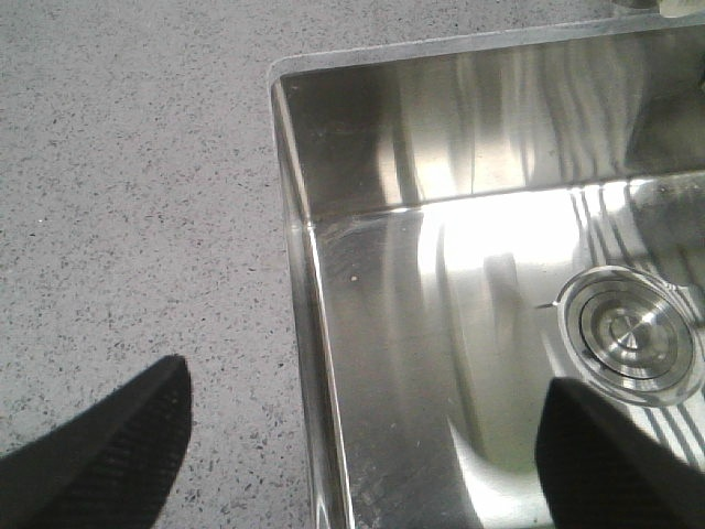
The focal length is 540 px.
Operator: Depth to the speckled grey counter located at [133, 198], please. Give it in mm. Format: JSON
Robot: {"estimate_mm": 323}
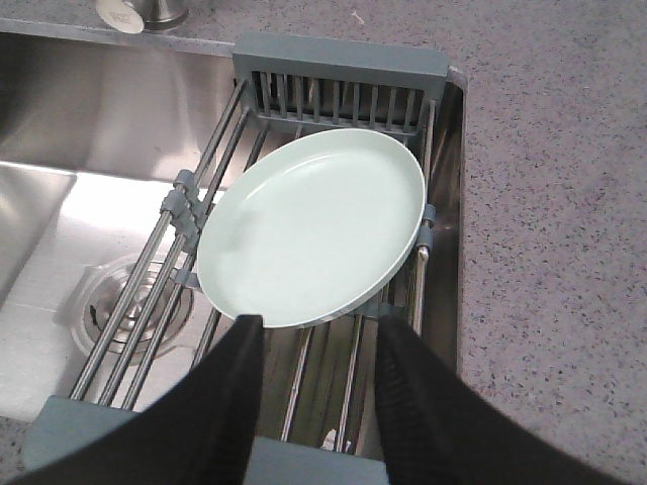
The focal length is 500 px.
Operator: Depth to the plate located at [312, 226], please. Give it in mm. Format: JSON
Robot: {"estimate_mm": 382}
